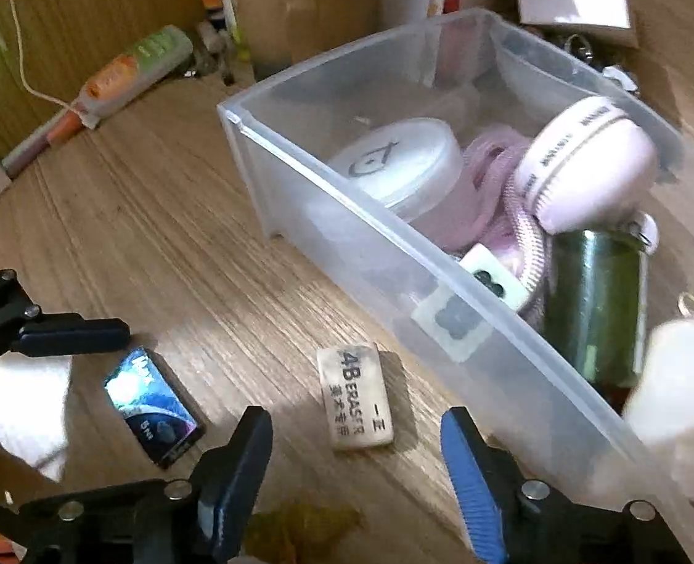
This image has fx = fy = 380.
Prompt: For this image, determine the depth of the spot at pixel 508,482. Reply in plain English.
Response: From the viewpoint of this photo, the spot at pixel 508,482 is 73 millimetres away.

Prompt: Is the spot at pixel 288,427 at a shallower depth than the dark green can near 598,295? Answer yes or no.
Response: No.

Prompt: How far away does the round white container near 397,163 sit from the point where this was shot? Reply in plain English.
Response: Relative to the camera, the round white container near 397,163 sits at a depth of 131 millimetres.

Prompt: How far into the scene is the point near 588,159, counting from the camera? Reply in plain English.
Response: The point near 588,159 appears at a camera distance of 103 millimetres.

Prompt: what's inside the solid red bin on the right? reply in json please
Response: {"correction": "the bin is clear plastic, not solid red", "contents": ["round container with a whitish lid", "pinkish cord", "dark green cylinder", "pale pink rounded object", "white and green block with a flower-like mark"]}

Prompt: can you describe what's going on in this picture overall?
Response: a gripper is reaching over a wooden surface with a small printed block and a shiny blue packet on it. to the right is a clear plastic bin holding a round lidded container, some pinkish cord and a few other items. more clutter, including a tube-like item with an orange end, sits in the background.

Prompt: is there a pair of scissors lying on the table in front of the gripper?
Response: no, i don't see any scissors there

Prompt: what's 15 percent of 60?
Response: it's 9

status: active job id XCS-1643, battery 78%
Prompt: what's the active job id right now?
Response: XCS-1643

